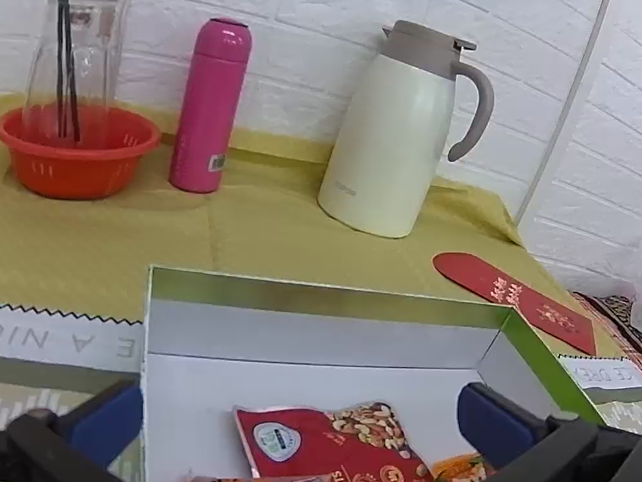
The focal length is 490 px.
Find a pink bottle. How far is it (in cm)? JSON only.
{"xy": [222, 44], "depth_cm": 46.9}
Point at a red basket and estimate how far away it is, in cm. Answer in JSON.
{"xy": [53, 170], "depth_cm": 41.1}
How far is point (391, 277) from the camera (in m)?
0.507
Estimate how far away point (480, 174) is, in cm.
71.8
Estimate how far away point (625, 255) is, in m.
0.891
